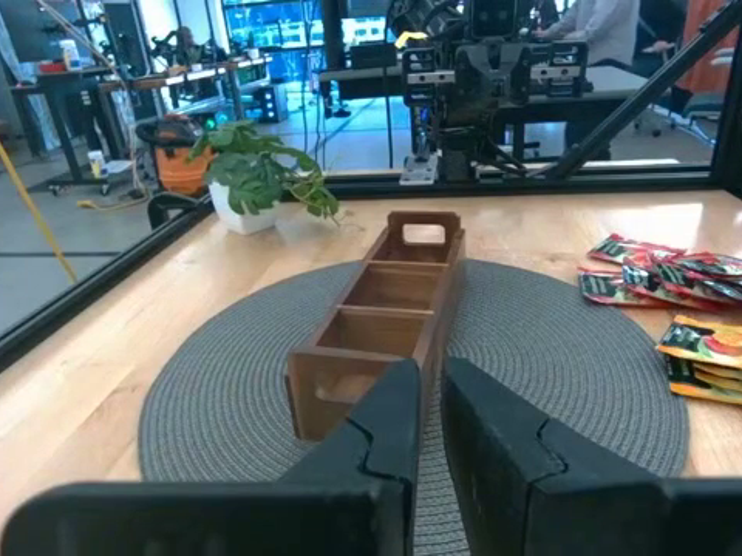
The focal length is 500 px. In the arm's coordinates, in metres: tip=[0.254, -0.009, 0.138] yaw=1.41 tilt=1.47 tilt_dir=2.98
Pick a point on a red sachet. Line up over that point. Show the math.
Red sachet: at (719, 264)
Going straight down, the gripper lands: below the picture
Error right in the picture ≈ 0.276 m
Error up in the picture ≈ 0.303 m
Picture right, in the arm's axes = (cos(yaw), sin(yaw)) = (cos(1.41), sin(1.41)) = (0.160, 0.987)
Picture up, in the arm's axes = (-sin(yaw), cos(yaw)) = (-0.987, 0.160)
Move = error right * picture right + error up * picture up = 0.276 * (0.160, 0.987) + 0.303 * (-0.987, 0.160) = (-0.255, 0.321) m
Goal = tip + move = (0.254, -0.009) + (-0.255, 0.321) = (-0.001, 0.312) m
Distance to move = sqrt((-0.255)^2 + 0.321^2) = 0.410 m
Lined up already (within 0.02 m)? 0.410 >= 0.02, so no
